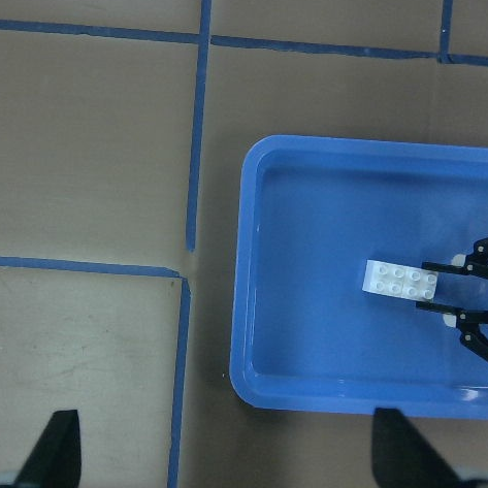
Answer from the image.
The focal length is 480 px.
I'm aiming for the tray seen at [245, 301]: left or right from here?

right

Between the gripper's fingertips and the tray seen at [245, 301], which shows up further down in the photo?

the gripper's fingertips

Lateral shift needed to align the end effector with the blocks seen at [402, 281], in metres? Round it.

0.20 right

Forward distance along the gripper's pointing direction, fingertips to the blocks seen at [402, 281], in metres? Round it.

0.32

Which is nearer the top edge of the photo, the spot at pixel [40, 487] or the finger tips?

the finger tips

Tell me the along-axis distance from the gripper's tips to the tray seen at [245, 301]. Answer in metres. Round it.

0.30

